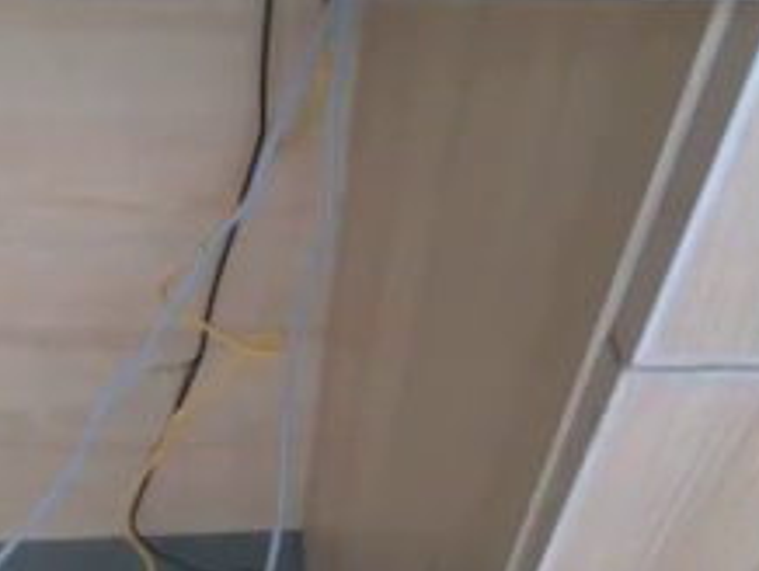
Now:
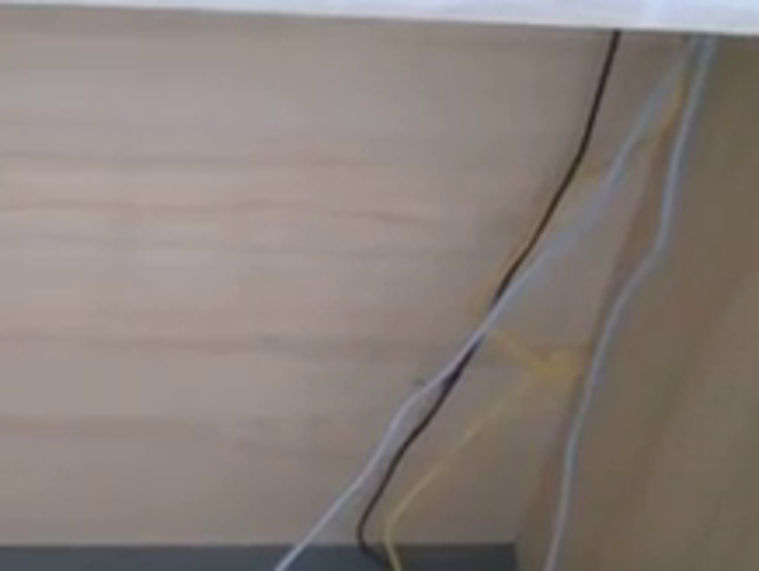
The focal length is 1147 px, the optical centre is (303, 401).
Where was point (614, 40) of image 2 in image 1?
[270, 6]
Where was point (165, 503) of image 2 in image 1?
out of view
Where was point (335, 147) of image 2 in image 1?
[12, 132]
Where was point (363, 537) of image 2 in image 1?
[143, 529]
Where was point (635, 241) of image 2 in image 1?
[333, 218]
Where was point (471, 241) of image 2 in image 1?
[175, 224]
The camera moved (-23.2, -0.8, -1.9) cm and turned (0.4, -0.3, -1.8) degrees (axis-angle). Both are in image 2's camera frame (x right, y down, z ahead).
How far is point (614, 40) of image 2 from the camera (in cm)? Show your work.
In image 1: (270, 6)
Lens distortion: small
Without the rotation = (270, 6) rotated by (-0.4, 0.3, 1.8) degrees = (288, 14)
Disparity in x = 288 - 614 = -326 px
Pixels from centre = 288 - 303 = -15 px
Depth = (focal length × move right - pixels from centre × move ahead) / disparity = (1147 × (-23.2) - (-15) × (-1.9)) / (-326) = (-26610.4 - 28.5) / (-326) = -26638.9 / (-326) = 81.7 cm
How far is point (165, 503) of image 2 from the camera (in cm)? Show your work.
In image 1: out of view, so can't triangulate
Depth by eye ≈ 119.3 cm
